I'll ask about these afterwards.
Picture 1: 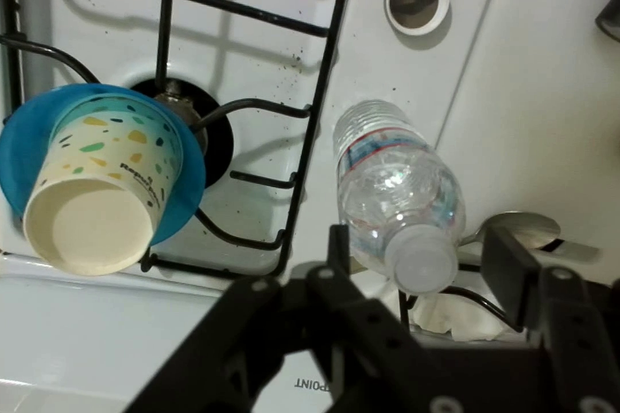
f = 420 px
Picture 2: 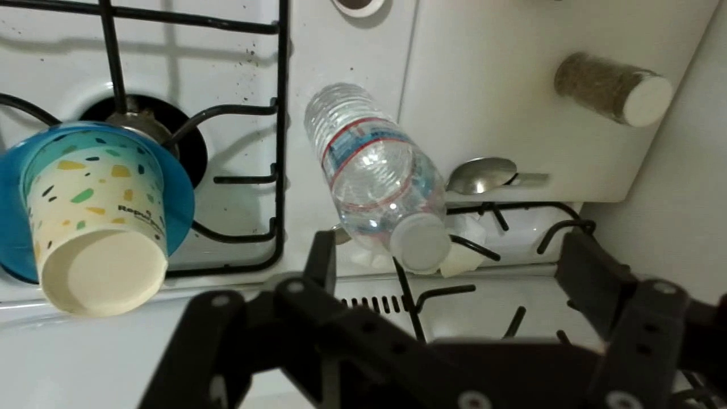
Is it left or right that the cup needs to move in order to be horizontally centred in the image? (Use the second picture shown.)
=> right
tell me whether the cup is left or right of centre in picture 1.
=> left
